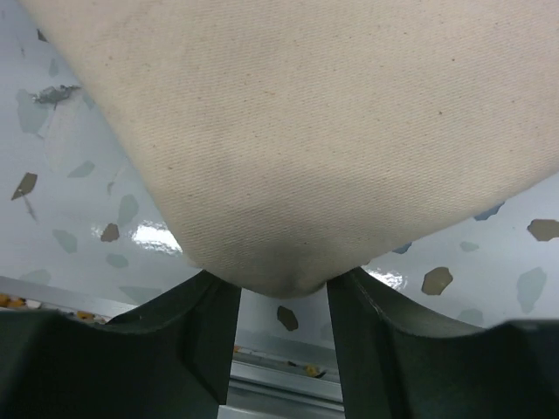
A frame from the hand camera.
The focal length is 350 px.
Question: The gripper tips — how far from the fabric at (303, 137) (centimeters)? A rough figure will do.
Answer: 6 cm

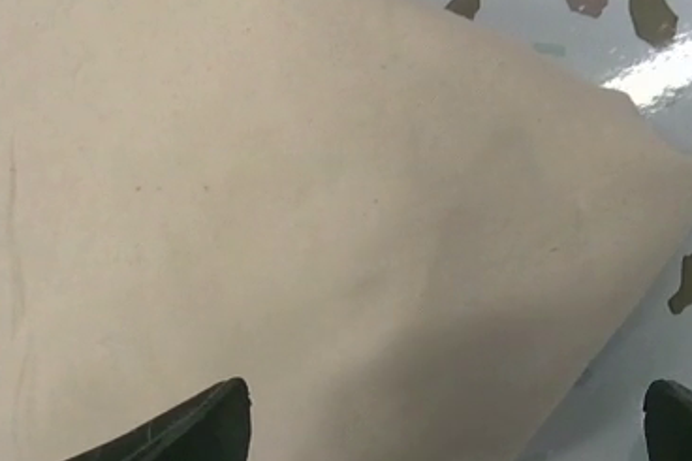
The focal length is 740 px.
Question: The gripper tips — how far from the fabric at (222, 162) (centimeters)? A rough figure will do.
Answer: 9 cm

